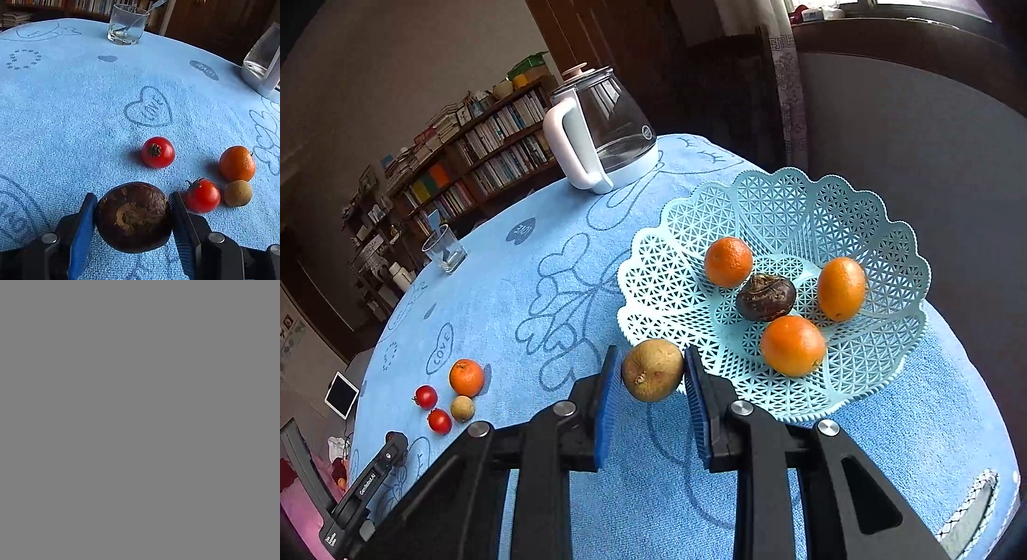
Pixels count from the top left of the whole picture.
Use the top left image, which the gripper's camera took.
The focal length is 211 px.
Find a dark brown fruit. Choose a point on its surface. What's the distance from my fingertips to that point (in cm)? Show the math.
Where the fingertips would meet: at (131, 198), depth ≈ 13.1 cm
Dark brown fruit: at (133, 216), depth ≈ 9.9 cm
Ahead = object depth - fingertip depth = 9.9 - 13.1 = -3.2 cm
Right of the fingertips ≈ 0.1 cm
Down from the fingertips ≈ 0.1 cm
Total distance = √(ahead² + right² + down²) = √((-3.2)² + 0.1² + 0.1²) = 3.2 cm
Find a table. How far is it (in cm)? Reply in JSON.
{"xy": [31, 130], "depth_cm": 17.2}
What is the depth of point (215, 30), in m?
1.57
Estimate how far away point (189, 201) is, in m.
0.16
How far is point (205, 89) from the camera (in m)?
0.33
